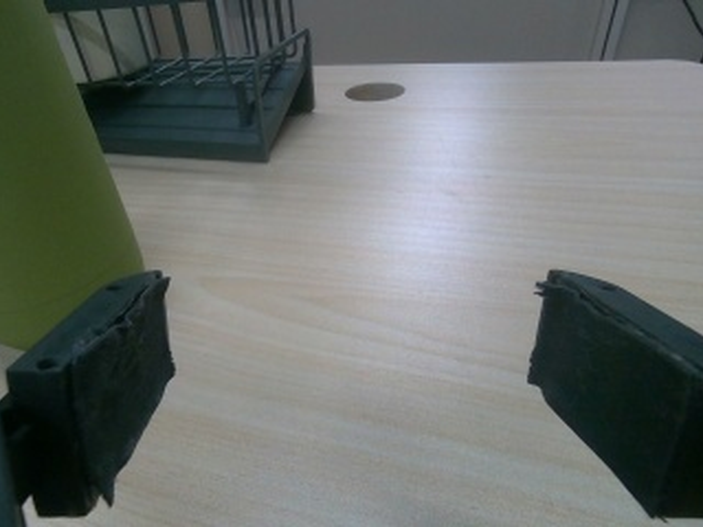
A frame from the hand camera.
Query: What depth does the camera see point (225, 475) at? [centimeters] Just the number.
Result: 13.5
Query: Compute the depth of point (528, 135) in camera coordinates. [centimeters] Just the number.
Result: 31.7
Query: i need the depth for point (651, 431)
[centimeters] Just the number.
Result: 7.4
